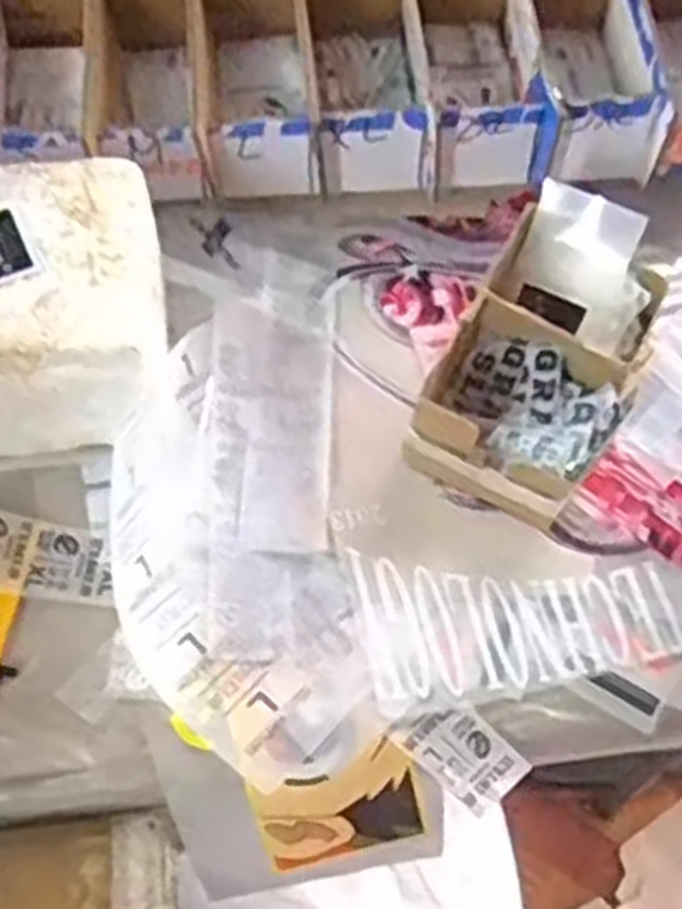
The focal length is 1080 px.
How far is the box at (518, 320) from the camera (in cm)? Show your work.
Edge pixels: (654, 276), (511, 516)
Actual size ≈ 17.3 cm
Apparent size = sqrt((654 - 511)^2 + (516 - 276)^2) = 279 px
Distance = focal length * actual size / apparent size = 1080 * 17.3 / 279 = 67.0 cm
